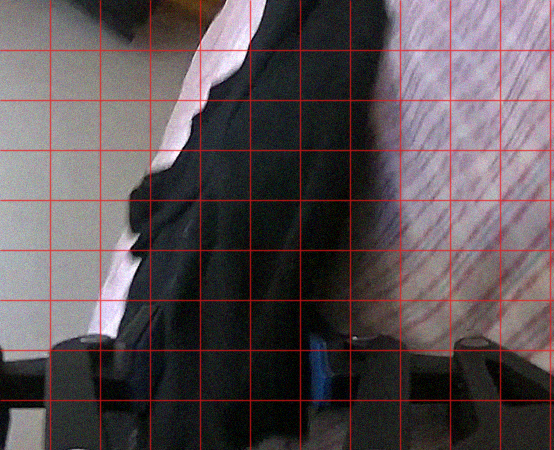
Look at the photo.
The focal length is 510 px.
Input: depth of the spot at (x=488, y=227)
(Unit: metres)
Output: 0.11 m.
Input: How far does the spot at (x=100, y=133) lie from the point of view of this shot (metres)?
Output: 3.39 m.
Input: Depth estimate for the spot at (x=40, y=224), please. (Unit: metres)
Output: 2.68 m.
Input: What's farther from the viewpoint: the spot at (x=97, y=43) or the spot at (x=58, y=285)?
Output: The spot at (x=97, y=43).
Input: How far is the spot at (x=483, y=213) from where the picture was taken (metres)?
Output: 0.12 m.
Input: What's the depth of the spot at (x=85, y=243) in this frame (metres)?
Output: 2.78 m.
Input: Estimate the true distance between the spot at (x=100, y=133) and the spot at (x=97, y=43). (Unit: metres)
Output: 1.19 m.
